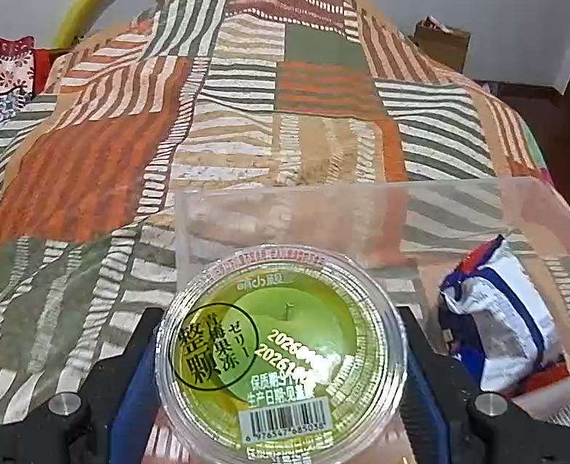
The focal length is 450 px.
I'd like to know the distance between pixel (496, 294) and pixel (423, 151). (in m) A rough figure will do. 0.20m
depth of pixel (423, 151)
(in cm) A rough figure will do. 40cm
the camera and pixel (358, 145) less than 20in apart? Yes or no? Yes
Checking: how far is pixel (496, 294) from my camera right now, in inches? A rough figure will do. 9in
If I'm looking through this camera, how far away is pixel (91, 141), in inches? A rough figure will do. 15in
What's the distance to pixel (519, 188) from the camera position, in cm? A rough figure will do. 30cm
